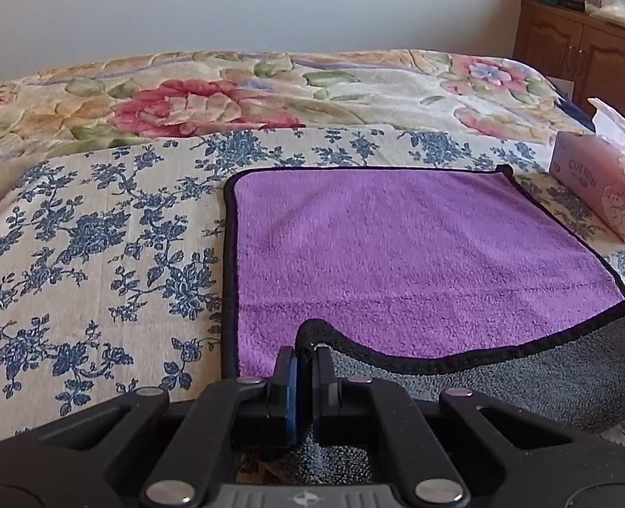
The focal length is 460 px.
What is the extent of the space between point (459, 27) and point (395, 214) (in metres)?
1.603

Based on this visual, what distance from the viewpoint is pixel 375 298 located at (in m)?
0.265

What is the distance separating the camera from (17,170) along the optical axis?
415 mm

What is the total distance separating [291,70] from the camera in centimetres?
77.1

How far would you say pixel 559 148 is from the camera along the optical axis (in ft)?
1.493

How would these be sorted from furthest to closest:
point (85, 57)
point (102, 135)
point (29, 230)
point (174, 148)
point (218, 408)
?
point (85, 57) > point (102, 135) > point (174, 148) > point (29, 230) > point (218, 408)

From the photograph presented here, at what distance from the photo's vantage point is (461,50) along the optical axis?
5.421 ft

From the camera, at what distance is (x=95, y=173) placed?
1.291 feet

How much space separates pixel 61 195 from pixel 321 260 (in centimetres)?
24.0

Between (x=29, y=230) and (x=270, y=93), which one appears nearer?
(x=29, y=230)

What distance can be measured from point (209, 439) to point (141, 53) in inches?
64.41

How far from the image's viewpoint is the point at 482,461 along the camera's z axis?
70 mm

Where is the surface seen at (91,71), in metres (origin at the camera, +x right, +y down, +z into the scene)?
(-0.409, -0.338, 0.726)

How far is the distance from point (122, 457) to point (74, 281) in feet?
0.749

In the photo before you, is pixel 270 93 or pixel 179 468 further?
pixel 270 93

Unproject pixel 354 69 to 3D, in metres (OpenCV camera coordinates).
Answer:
(0.079, -0.342, 0.798)

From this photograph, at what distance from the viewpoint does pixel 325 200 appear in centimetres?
36.3

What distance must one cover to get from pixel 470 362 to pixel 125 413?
17.1 cm

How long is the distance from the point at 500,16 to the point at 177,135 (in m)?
1.651

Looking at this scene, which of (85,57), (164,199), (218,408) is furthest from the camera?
(85,57)

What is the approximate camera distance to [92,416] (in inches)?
3.11

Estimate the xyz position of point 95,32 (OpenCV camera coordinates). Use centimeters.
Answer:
(-75.4, -77.3, 131.9)

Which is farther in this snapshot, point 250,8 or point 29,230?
point 250,8
